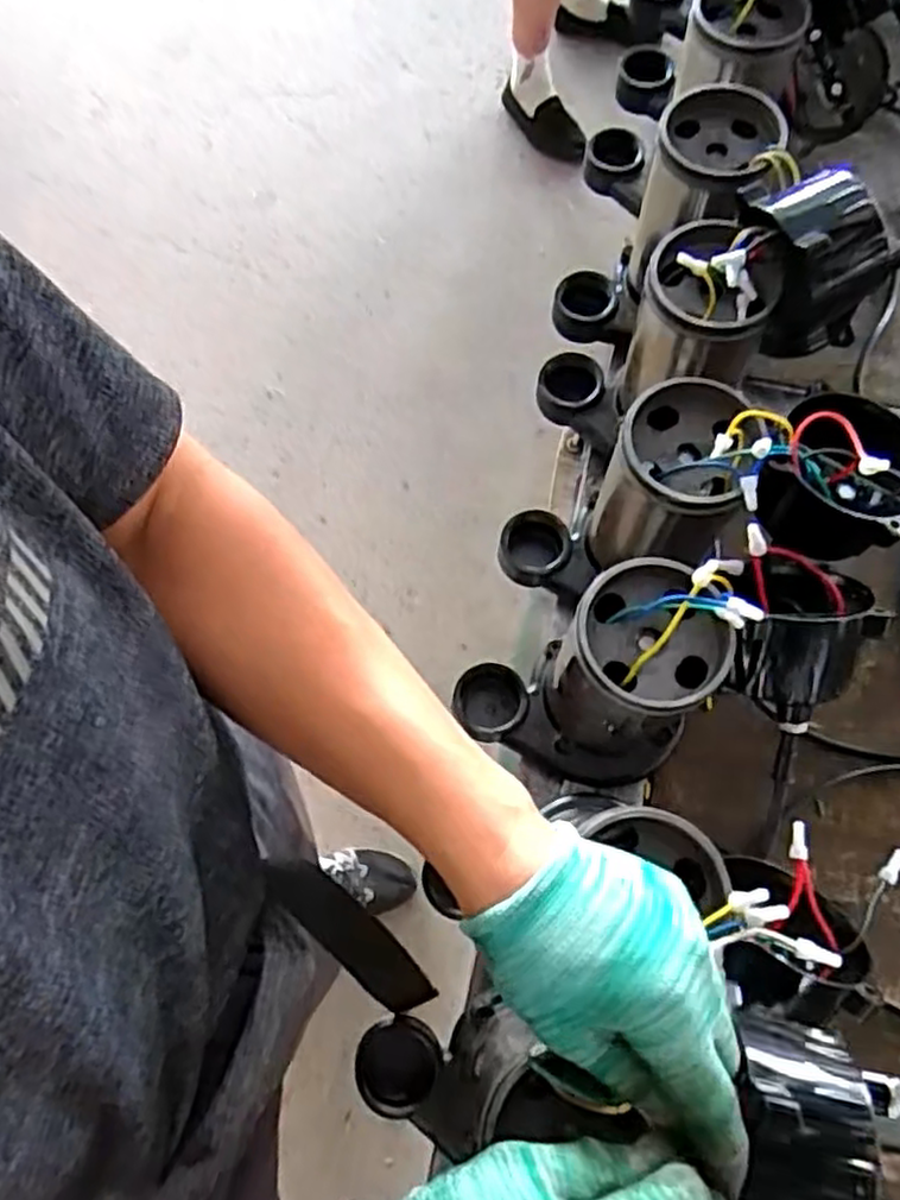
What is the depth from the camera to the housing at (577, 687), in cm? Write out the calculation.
Edges: (465, 730), (689, 570)
Real span parallel to the image plane: about 18.1 cm
Span in pixels = sqrt((689 - 465)^2 + (730 - 570)^2) = 275 px
Focal length: about 830 px
Depth = focal length * real span / span in pixels = 830 * 18.1 / 275 = 54.6 cm
